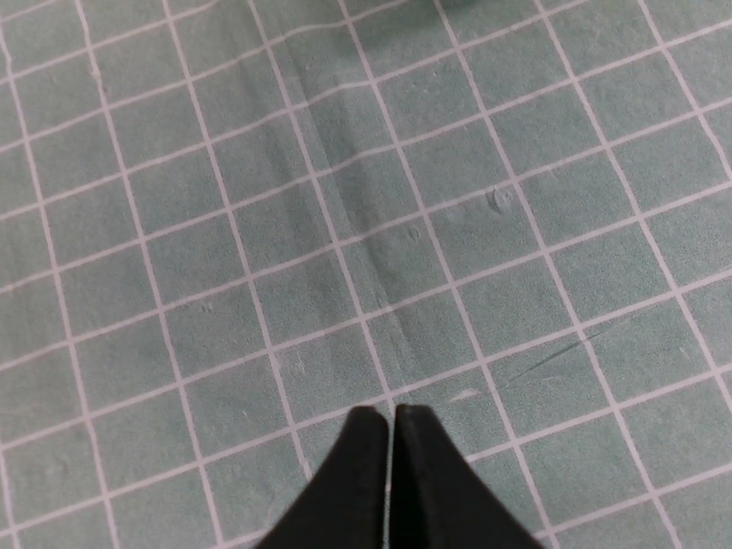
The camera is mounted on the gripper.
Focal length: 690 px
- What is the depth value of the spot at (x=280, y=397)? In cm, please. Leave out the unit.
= 33
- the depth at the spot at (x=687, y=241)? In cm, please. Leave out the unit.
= 32
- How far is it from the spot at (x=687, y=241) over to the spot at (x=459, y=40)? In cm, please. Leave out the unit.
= 15
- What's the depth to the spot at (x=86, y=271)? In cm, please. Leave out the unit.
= 36
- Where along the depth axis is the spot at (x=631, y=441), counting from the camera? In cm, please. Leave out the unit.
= 30
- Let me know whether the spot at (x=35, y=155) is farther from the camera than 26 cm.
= Yes
